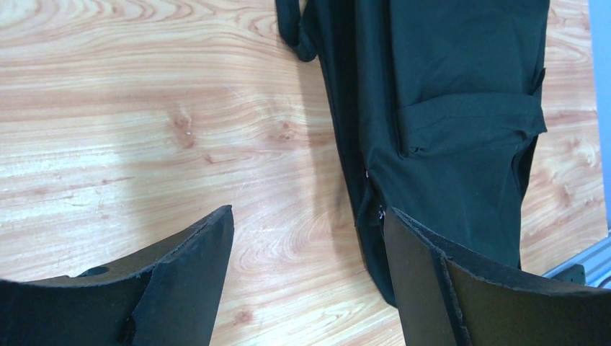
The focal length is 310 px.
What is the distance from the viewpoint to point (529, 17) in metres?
0.322

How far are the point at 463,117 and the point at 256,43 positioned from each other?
198 millimetres

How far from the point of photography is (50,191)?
0.211 m

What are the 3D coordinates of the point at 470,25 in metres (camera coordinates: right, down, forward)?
(0.147, -0.139, 0.285)

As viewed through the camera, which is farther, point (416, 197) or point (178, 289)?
point (416, 197)

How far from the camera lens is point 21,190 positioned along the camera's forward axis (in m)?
0.204

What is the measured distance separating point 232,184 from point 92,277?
0.207m

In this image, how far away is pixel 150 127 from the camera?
24.1 centimetres

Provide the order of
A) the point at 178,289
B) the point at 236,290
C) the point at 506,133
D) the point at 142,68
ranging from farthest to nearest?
the point at 506,133, the point at 236,290, the point at 142,68, the point at 178,289

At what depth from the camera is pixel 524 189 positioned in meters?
0.429

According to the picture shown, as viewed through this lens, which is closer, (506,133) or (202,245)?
(202,245)

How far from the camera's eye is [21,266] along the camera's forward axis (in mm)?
203

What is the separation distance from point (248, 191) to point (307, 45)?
0.146 m

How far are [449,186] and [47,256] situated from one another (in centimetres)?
33.8

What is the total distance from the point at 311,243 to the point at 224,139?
129mm

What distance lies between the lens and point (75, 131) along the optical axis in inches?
8.60

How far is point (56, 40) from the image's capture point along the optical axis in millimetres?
214

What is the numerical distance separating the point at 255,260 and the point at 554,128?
56.4 centimetres

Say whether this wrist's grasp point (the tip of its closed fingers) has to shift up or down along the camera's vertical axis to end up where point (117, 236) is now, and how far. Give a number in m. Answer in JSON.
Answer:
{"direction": "down", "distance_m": 0.027}

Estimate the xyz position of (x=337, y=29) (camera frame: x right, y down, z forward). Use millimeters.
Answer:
(25, -137, 292)

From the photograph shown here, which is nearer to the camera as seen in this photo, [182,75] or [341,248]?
[182,75]

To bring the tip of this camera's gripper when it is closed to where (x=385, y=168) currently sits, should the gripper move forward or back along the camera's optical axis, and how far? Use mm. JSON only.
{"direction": "forward", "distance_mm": 126}

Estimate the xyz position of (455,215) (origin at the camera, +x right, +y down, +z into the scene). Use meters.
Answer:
(0.148, 0.040, 0.320)

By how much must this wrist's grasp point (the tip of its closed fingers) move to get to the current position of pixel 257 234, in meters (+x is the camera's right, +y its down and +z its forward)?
(-0.047, 0.035, 0.131)

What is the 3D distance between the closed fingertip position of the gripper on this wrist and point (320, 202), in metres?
0.163

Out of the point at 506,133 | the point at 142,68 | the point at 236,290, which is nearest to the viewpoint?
the point at 142,68

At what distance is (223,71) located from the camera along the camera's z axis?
0.268m
